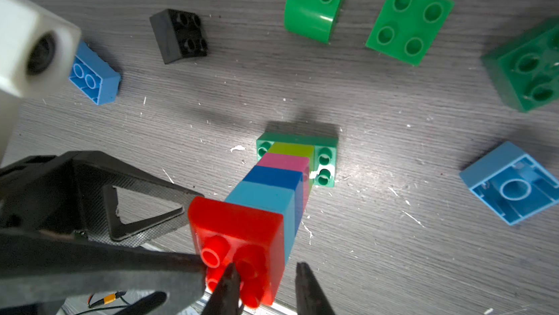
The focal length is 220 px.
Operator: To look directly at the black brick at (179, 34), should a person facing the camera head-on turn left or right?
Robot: right
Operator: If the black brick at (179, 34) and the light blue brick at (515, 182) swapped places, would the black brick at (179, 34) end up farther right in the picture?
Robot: yes
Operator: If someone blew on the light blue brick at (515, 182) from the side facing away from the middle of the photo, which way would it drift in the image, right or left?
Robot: left
